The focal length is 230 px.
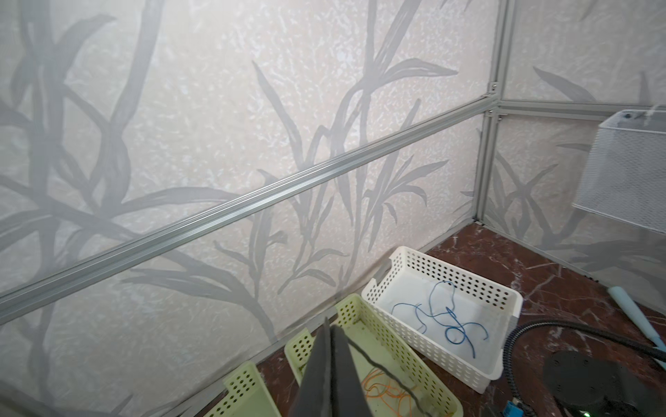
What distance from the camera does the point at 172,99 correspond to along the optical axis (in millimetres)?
357

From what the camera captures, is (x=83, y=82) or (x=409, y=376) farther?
(x=409, y=376)

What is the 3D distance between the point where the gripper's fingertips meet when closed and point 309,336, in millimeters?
512

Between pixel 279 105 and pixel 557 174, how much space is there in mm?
747

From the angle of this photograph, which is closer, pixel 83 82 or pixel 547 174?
pixel 83 82

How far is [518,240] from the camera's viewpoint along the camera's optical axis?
2.611 ft

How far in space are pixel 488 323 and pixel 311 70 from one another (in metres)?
0.653

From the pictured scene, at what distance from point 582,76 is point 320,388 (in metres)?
0.805

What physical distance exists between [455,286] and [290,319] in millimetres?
453

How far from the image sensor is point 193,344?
20.73 inches

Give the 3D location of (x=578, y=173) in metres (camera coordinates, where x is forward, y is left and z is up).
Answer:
(0.599, -0.633, 0.082)

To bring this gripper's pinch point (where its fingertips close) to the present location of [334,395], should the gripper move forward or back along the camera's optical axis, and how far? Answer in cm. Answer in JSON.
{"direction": "back", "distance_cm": 2.7}

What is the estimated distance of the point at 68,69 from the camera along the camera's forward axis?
11.69 inches

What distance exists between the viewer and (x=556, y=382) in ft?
0.877

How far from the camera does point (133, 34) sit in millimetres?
313

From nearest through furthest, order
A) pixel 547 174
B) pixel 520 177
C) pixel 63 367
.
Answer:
pixel 63 367 → pixel 547 174 → pixel 520 177

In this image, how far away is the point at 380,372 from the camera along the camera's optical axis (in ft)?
1.685

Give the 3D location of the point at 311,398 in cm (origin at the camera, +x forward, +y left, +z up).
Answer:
(6.1, 0.5, -4.7)

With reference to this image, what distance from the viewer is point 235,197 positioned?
455 millimetres

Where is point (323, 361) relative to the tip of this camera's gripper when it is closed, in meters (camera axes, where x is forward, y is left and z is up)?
(-0.021, 0.002, 0.006)

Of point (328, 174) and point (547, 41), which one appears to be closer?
point (328, 174)

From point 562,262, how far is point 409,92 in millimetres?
670

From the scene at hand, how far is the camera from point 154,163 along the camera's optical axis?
37.5 centimetres

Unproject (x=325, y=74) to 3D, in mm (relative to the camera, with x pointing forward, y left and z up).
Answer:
(454, 12, 240)

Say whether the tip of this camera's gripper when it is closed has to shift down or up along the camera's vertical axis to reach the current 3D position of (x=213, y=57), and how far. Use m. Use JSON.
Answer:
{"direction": "up", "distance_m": 0.268}

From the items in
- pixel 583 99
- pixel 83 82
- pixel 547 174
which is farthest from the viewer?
pixel 547 174

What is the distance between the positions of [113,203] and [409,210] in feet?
2.236
